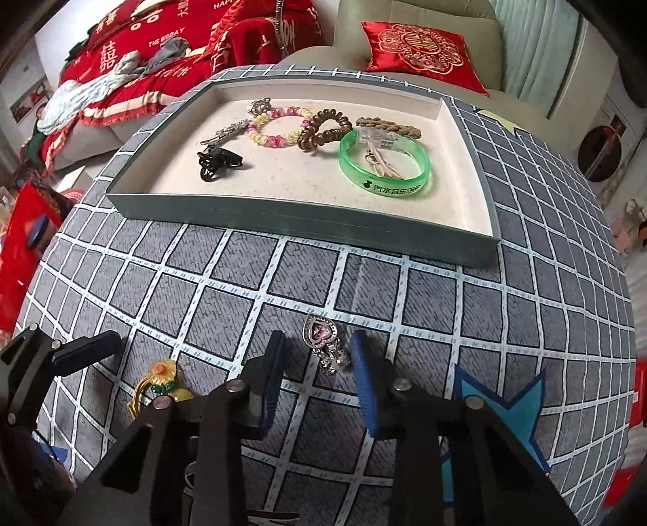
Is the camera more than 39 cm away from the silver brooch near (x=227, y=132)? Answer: no
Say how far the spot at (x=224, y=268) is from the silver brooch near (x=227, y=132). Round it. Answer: 15 cm
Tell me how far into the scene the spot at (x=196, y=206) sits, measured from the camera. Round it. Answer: 14 cm
